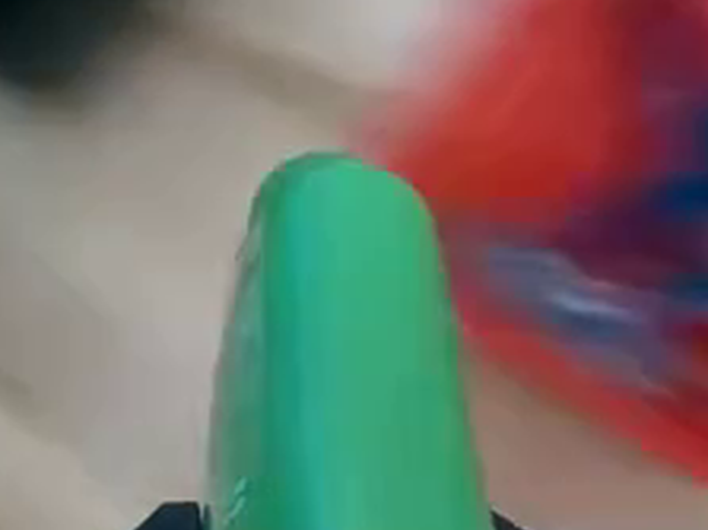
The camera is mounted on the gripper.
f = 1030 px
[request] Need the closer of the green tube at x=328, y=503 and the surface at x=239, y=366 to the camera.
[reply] green tube at x=328, y=503
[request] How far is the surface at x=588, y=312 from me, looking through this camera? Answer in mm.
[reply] 263
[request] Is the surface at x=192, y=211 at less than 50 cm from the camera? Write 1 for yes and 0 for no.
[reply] 1
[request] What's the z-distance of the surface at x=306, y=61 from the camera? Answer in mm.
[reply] 323
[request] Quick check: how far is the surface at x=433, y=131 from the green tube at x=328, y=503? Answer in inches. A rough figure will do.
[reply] 8
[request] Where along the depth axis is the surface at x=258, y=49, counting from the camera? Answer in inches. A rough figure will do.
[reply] 13
